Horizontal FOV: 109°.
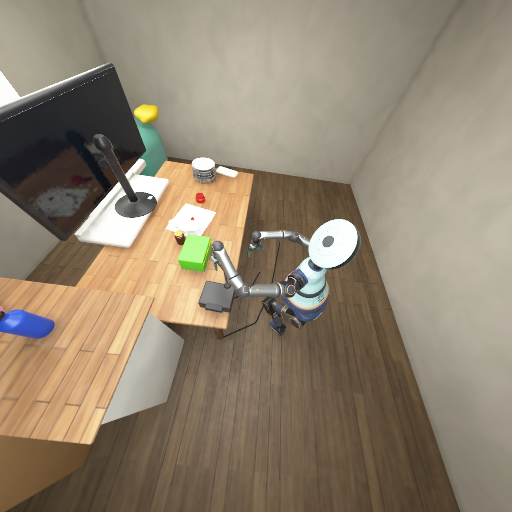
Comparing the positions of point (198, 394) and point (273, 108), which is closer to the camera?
point (198, 394)

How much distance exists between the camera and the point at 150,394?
4.048 ft

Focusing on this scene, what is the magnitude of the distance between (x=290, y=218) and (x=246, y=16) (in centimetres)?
247.1

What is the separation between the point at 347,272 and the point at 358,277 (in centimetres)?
15.5

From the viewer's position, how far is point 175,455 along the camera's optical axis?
1403mm

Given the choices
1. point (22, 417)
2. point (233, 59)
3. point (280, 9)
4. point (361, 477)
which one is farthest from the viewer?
point (233, 59)

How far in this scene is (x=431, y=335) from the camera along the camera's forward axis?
177.5cm

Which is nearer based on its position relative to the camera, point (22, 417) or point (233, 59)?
point (22, 417)

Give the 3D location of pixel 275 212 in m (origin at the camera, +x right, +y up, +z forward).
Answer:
(0.328, 0.731, 3.056)

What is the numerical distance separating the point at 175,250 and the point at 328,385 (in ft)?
6.29

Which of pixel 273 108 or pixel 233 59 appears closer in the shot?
pixel 233 59

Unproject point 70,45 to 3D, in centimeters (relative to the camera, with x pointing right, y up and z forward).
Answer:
(-219.5, 249.1, 215.2)

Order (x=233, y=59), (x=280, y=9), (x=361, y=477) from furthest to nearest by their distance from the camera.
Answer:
(x=233, y=59) → (x=280, y=9) → (x=361, y=477)

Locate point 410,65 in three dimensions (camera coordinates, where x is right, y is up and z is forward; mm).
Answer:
(1995, 2459, 2348)

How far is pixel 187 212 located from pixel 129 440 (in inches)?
75.75

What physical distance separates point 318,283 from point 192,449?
1.63 metres

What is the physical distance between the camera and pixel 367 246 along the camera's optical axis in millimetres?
2839

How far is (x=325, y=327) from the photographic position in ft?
6.79

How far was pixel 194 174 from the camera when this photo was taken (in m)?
2.12

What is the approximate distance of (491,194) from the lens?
1465 mm

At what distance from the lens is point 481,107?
5.304 ft

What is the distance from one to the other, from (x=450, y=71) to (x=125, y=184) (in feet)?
11.45

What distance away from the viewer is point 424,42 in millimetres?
2187
